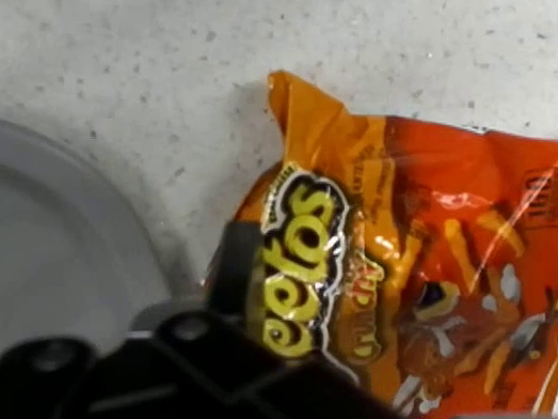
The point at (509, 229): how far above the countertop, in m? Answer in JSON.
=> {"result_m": 0.041}
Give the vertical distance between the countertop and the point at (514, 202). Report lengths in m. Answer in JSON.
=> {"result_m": 0.035}
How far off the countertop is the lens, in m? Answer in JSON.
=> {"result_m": 0.211}
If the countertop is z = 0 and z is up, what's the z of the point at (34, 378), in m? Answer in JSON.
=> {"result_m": 0.126}
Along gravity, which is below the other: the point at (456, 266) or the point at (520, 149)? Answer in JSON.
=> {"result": "point at (520, 149)"}
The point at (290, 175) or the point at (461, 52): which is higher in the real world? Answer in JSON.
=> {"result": "point at (290, 175)"}
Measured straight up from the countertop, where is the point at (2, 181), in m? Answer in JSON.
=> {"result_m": 0.000}
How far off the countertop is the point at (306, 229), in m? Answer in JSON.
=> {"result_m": 0.032}
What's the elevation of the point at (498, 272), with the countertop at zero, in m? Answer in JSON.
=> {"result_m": 0.046}
